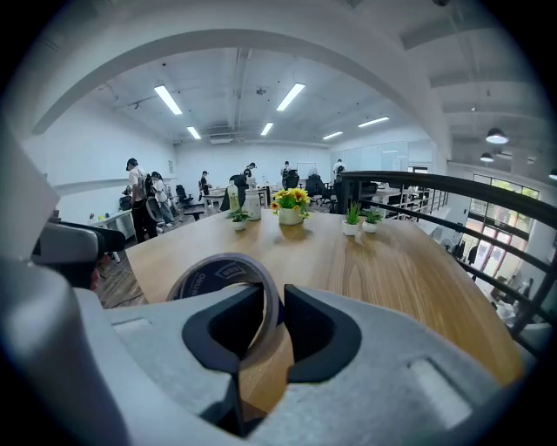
what depth is the tape at [209, 272] at
A: 0.3 feet B: 0.2 feet C: 0.4 feet
C
How much is the distance from the spot at [359, 131] to the tape at [209, 272]?
A: 21.1 feet B: 11.2 feet C: 39.9 feet
A
State how much farther from the camera the spot at [359, 131] is than the spot at [243, 298].
A: 26.8 feet B: 6.6 feet C: 13.3 feet
C
What's the distance from my viewpoint to the spot at [284, 123]?
A: 10.1 feet B: 6.8 feet C: 14.9 feet D: 22.2 feet
C
Need depth of the spot at [277, 164] from the camera.
A: 9.6 feet B: 2.6 feet C: 18.5 feet D: 5.0 feet
C
Could you estimate how far the spot at [367, 269] is from the camera?
A: 0.5 feet B: 0.9 feet
B
What's the camera's distance to the spot at [200, 125]?
A: 7.7 feet B: 12.9 feet
B
What distance separates the spot at [218, 287] from the camera?
A: 0.7 feet B: 1.4 feet C: 0.4 feet
C
